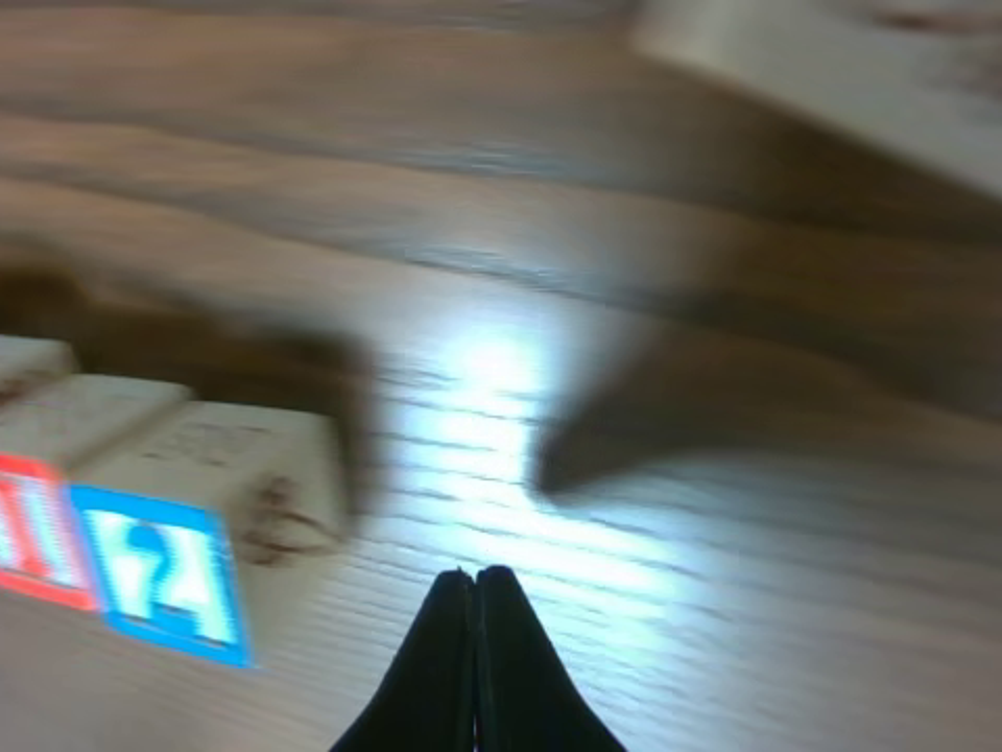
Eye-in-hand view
sensor-to-block seen at (209,508) distance: 0.093 m
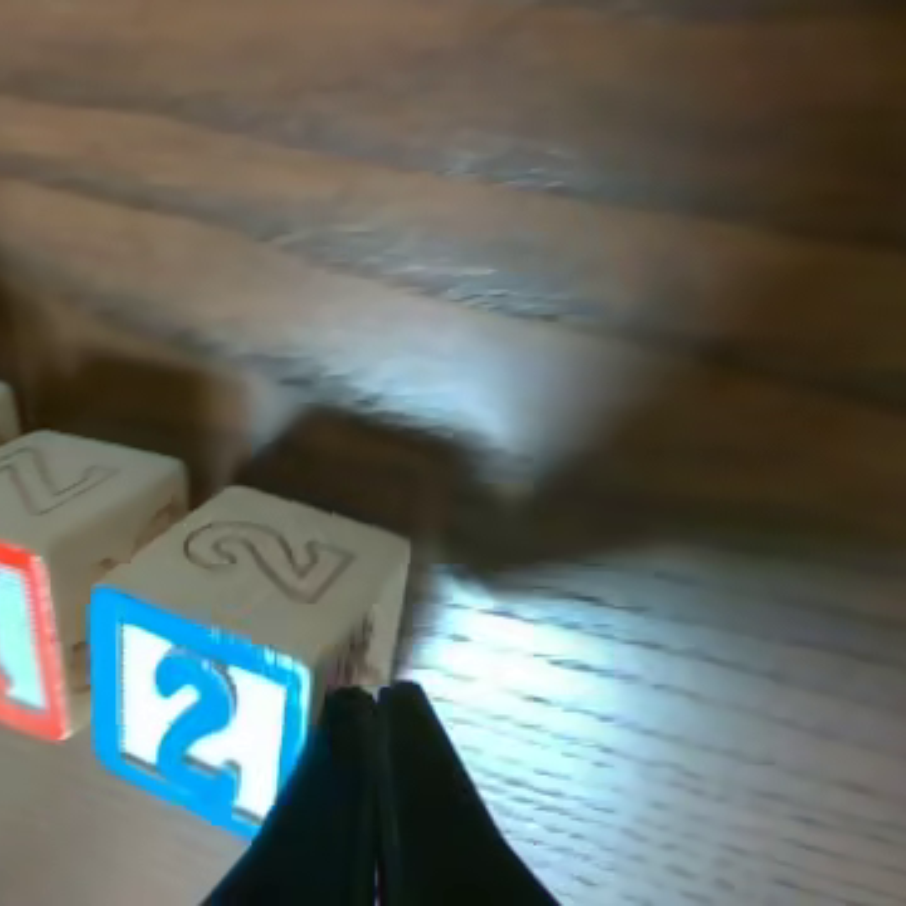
sensor-to-block seen at (247,615) distance: 0.091 m
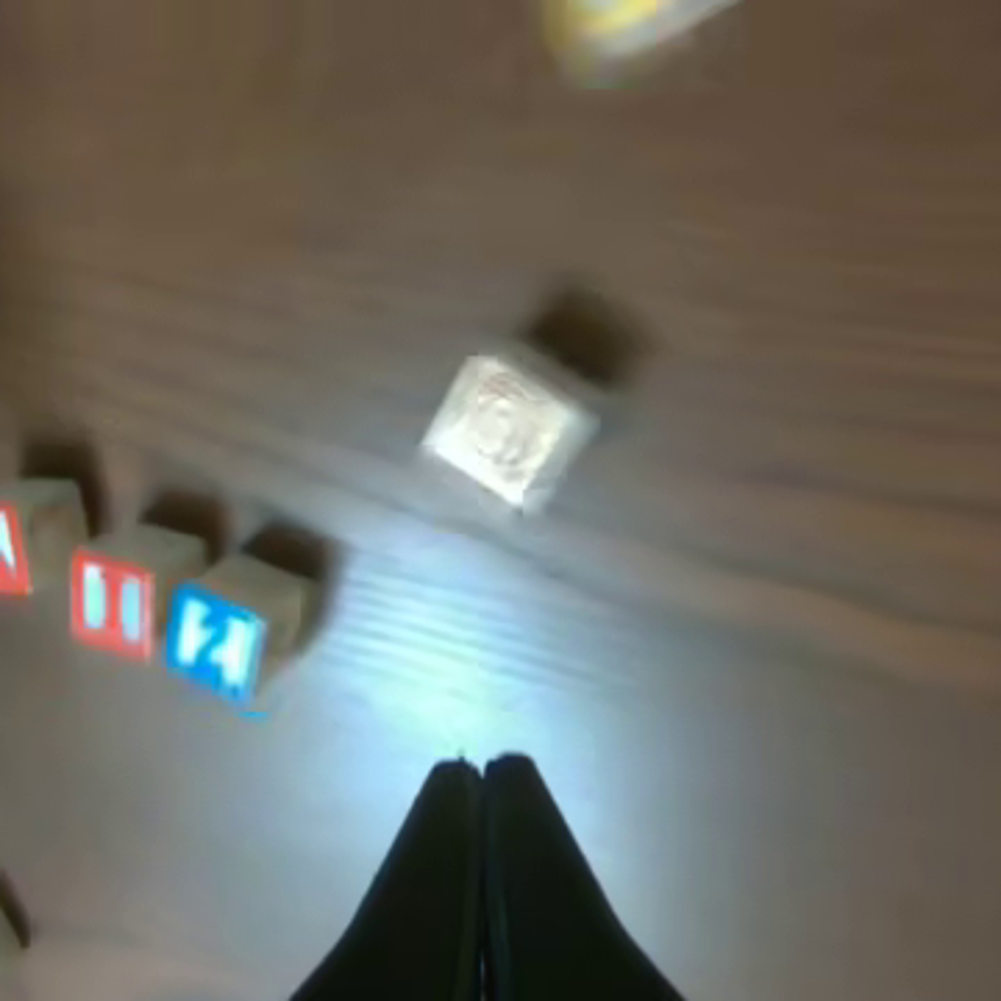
sensor-to-block seen at (18,524) distance: 0.288 m
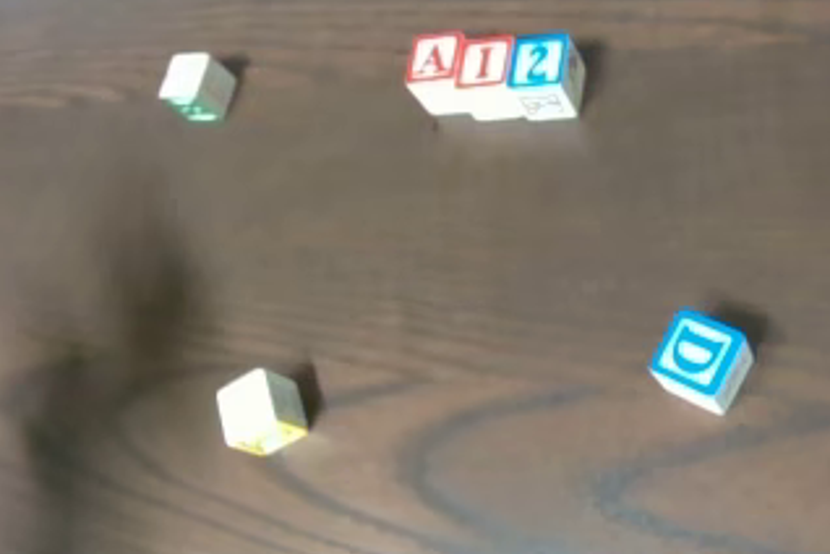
sensor-to-cube seen at (199,87) distance: 0.515 m
